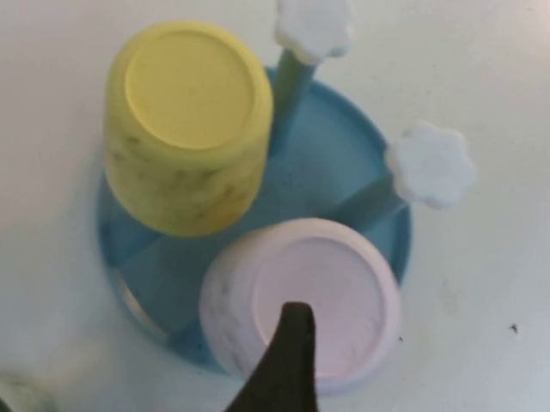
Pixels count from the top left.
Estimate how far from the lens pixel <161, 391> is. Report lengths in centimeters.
31.0 cm
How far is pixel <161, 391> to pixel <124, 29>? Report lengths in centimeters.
25.0 cm
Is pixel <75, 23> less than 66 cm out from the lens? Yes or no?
yes
